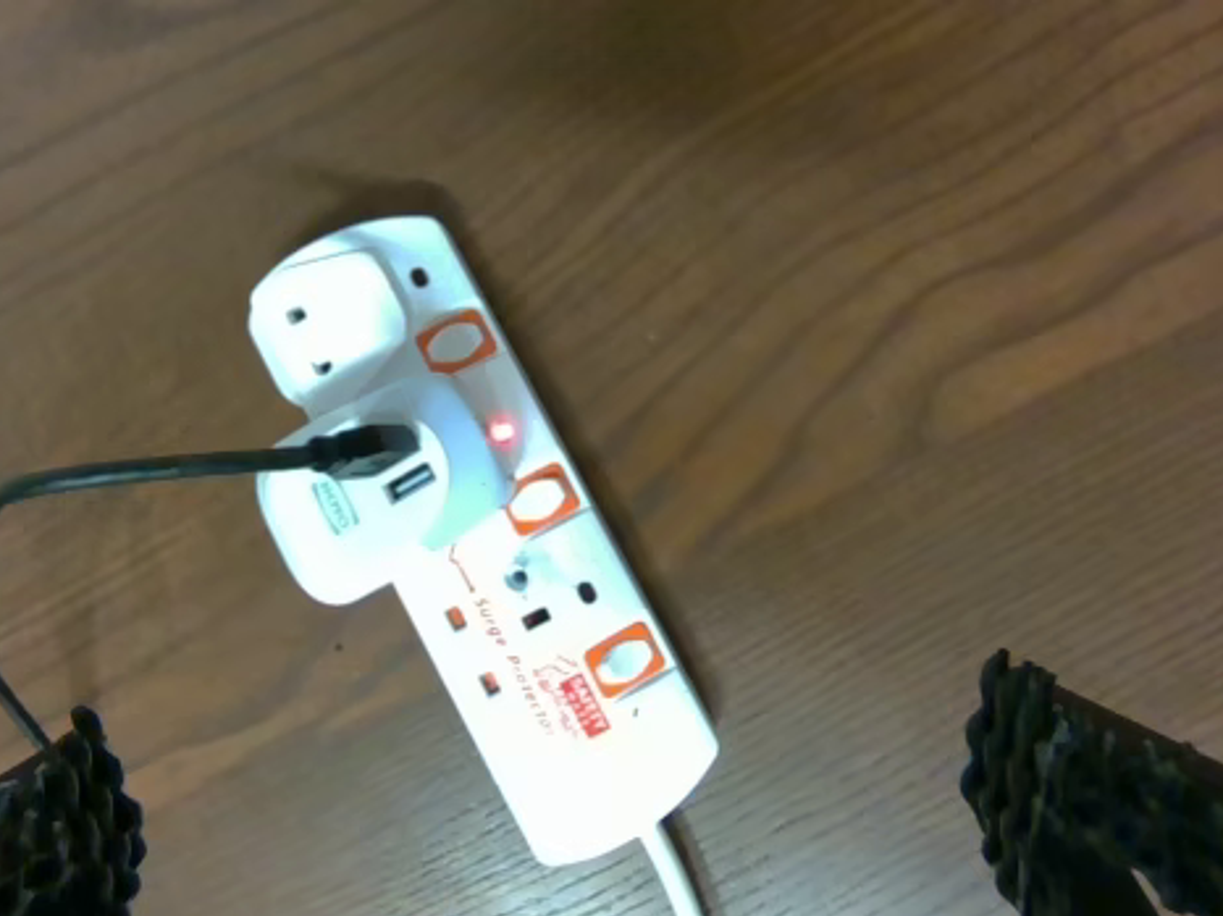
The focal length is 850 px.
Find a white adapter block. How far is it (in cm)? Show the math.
Location: (373, 324)
Opposite edges: (291, 257), (613, 847)
Size in pixels = sqrt((613 - 291)**2 + (847 - 257)**2) = 672 px
Real size ~ 20.6 cm
Depth = focal length * real size / size in pixels = 850 * 20.6 / 672 = 26.1 cm
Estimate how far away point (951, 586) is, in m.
0.260
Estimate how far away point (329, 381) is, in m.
0.265
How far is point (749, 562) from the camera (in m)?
0.272
